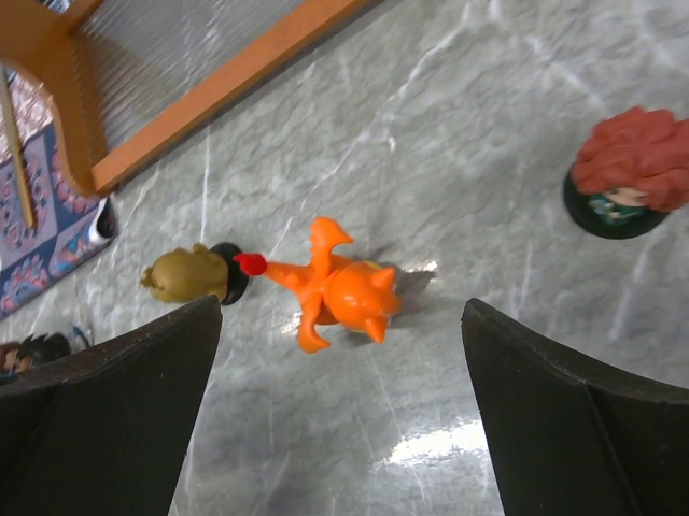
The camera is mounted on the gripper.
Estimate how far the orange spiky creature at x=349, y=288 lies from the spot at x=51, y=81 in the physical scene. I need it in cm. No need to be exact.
About 34 centimeters apart.
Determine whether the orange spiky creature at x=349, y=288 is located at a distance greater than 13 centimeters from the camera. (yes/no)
Yes
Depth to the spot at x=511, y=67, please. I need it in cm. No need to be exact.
About 22 centimeters from the camera.
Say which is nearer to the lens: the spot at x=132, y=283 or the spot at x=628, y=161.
Pretty sure it's the spot at x=628, y=161.
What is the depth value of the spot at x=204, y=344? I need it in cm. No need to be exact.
Roughly 14 centimeters.
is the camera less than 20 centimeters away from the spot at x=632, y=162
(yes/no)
Yes
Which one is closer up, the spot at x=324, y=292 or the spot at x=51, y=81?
Going with the spot at x=324, y=292.
